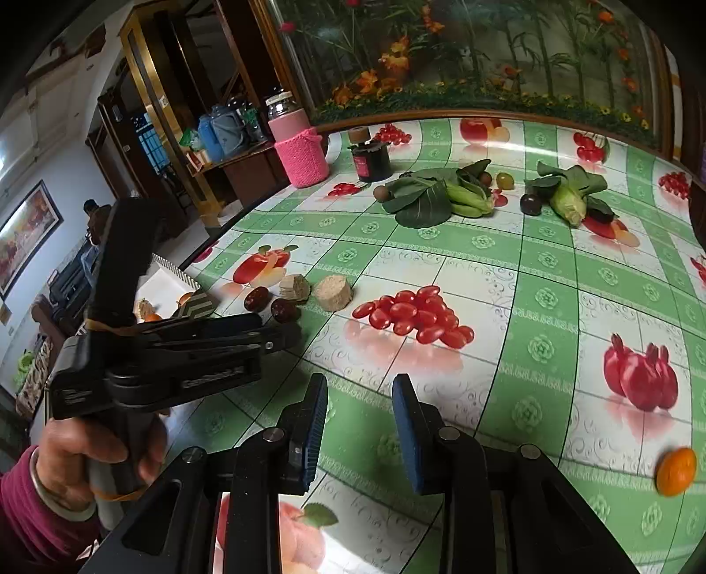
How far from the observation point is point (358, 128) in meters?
0.349

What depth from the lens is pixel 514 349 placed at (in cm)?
16.2

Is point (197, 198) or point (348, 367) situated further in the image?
point (197, 198)

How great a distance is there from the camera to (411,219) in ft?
0.936

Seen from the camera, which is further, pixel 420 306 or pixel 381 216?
pixel 381 216

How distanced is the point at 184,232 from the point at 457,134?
3.699 metres

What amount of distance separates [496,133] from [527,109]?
763 mm

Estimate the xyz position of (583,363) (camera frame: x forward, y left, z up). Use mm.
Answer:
(136, -158, -34)

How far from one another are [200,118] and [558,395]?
2.030 metres

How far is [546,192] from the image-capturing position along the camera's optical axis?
237 mm

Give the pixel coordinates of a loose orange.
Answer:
(676, 470)

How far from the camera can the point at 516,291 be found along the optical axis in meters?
0.192

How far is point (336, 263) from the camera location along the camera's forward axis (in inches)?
10.76

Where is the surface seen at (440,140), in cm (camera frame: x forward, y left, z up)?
(41.1, -15.7, 32.1)

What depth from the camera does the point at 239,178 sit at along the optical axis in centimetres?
142.7

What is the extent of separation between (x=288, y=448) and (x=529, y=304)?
7.64 inches

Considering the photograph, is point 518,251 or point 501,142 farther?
point 501,142

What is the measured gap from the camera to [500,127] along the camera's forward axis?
0.333 metres
